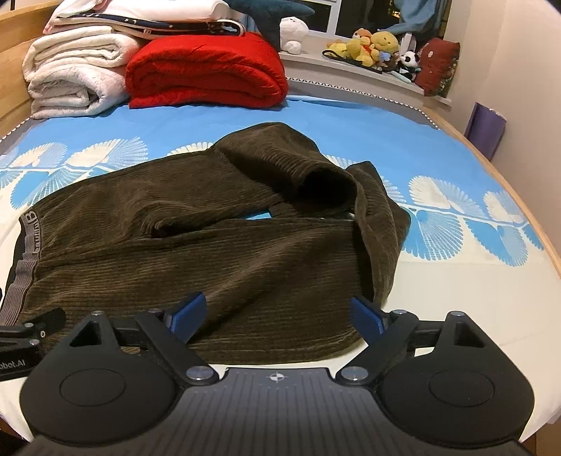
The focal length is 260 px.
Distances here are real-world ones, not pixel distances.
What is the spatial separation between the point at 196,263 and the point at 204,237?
0.046 meters

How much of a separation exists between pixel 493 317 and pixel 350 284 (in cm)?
32.3

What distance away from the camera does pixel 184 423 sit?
40mm

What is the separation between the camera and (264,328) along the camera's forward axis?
307 millimetres

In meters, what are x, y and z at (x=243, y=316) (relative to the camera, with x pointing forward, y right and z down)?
(0.312, -0.046, 0.097)

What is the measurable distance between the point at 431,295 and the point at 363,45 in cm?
152.0

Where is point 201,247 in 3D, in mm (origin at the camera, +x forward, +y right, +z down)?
(380, -119, 15)

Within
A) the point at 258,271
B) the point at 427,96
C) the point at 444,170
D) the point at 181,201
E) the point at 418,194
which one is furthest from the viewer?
the point at 427,96

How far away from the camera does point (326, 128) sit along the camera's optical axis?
807 millimetres

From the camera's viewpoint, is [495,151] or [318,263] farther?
[495,151]

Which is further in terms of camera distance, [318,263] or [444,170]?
[444,170]

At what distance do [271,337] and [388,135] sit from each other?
83.5 centimetres

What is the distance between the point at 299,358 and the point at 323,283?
116 mm

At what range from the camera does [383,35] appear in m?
1.133

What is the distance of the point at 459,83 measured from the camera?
1053 mm

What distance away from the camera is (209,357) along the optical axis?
0.278 m

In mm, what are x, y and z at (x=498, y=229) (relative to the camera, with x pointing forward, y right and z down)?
(550, 611, -23)

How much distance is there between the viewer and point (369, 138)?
80.1 centimetres

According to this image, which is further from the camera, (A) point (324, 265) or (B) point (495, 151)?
(B) point (495, 151)

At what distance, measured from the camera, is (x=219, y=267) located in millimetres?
365

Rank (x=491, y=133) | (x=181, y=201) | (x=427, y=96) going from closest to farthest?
(x=181, y=201)
(x=491, y=133)
(x=427, y=96)

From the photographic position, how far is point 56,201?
1.296 feet

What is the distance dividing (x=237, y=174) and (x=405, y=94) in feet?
4.071
